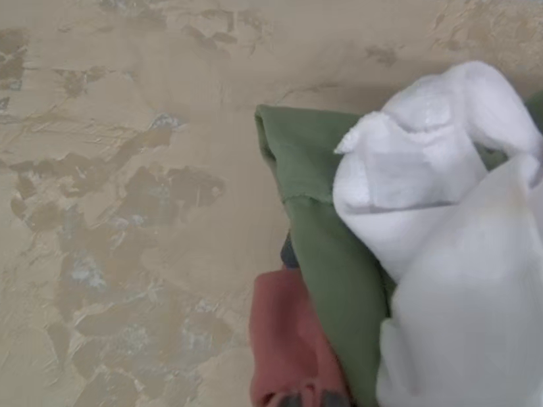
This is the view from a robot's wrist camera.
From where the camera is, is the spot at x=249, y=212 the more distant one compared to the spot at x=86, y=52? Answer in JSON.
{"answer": false}
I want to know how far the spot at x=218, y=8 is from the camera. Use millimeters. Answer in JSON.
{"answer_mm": 345}
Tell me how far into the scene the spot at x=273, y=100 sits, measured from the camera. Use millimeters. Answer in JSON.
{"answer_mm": 307}
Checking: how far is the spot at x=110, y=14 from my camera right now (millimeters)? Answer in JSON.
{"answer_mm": 346}
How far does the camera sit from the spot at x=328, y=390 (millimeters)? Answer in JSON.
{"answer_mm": 99}
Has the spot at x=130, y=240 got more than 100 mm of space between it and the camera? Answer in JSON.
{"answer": true}
